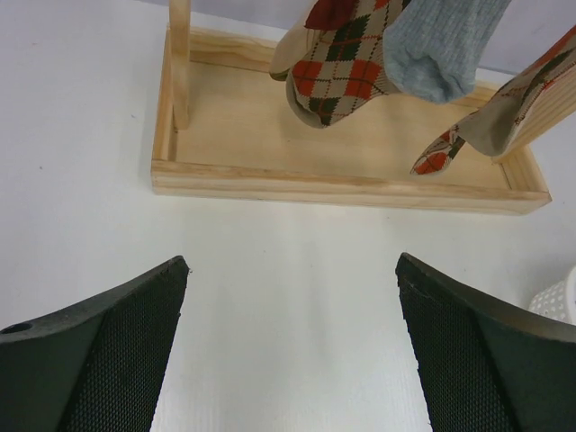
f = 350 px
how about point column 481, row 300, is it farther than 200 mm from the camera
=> No.
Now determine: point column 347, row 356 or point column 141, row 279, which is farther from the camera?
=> Point column 347, row 356.
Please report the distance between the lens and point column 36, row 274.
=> 347 mm.
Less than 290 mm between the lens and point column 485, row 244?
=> No.
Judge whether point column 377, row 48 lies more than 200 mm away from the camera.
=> Yes.
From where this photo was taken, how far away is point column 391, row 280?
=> 455 mm.
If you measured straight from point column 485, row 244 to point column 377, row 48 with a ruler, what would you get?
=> 378 mm.
